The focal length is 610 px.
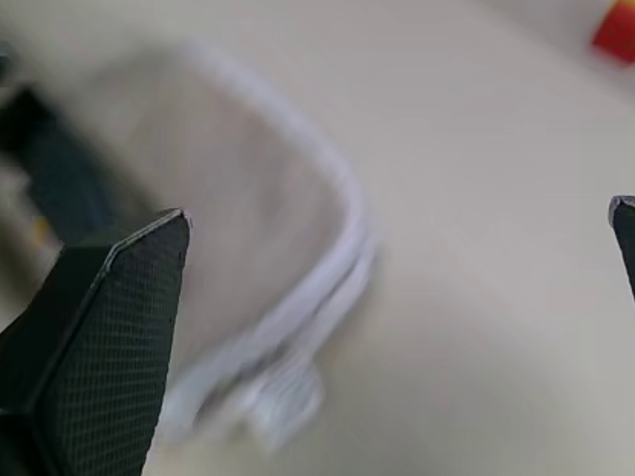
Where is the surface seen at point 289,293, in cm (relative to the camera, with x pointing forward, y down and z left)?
(26.0, 2.3, 1.1)

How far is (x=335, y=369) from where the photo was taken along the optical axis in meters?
0.242

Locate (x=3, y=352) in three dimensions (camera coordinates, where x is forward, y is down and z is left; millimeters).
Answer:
(64, 12, 32)

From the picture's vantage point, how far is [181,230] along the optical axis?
0.338ft

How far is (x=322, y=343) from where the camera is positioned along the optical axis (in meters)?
0.248

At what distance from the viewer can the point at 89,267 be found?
74mm

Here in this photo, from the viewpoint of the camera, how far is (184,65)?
13.79 inches

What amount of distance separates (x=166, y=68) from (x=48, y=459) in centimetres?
31.3

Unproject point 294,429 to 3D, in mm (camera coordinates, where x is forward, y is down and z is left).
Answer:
(223, 68, 8)

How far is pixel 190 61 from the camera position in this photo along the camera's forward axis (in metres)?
0.354

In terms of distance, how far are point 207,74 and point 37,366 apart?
1.016ft

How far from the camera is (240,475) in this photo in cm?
20.8

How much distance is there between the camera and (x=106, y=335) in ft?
0.236

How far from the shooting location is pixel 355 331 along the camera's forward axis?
0.254m
